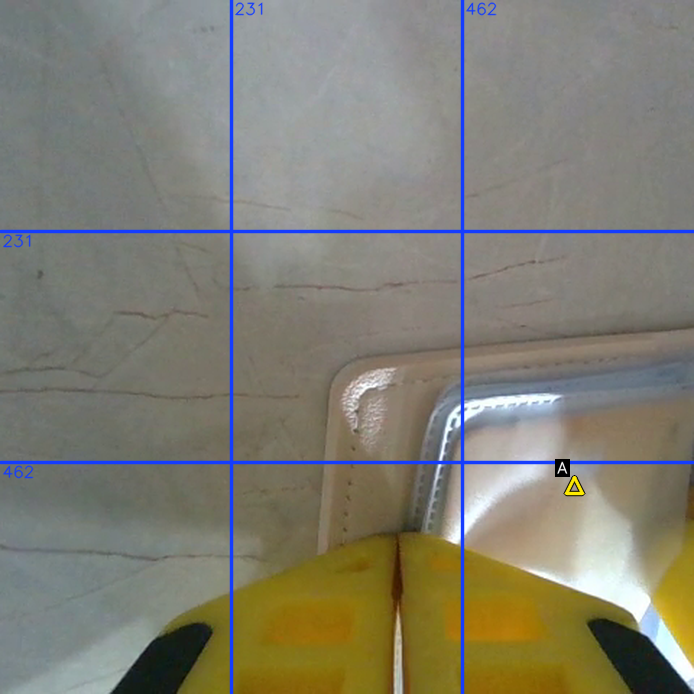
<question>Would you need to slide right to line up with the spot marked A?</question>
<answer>Yep</answer>
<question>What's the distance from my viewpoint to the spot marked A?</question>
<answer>4 inches</answer>
